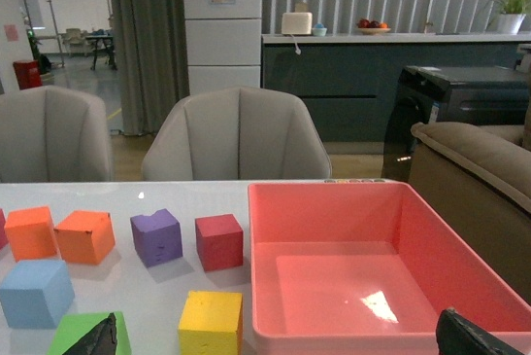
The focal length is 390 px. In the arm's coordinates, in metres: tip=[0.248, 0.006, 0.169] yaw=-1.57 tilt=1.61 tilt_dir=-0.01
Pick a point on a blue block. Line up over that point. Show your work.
Blue block: at (35, 292)
Where the gripper would land: below the picture
Gap right in the picture: about -0.237 m
Gap up in the picture: about 0.283 m
Picture right, in the arm's axes = (cos(yaw), sin(yaw)) = (cos(-1.57), sin(-1.57)) = (0.001, -1.000)
Picture up, in the arm's axes = (-sin(yaw), cos(yaw)) = (1.000, 0.001)
Move = gap right * picture right + gap up * picture up = -0.237 * (0.001, -1.000) + 0.283 * (1.000, 0.001) = (0.283, 0.237) m
Target = tip + move = (0.248, 0.006) + (0.283, 0.237) = (0.531, 0.243) m
Length of the move = sqrt(0.283^2 + 0.237^2) = 0.369 m
Lined up before moving (within 0.02 m)? 0.369 >= 0.02, so no
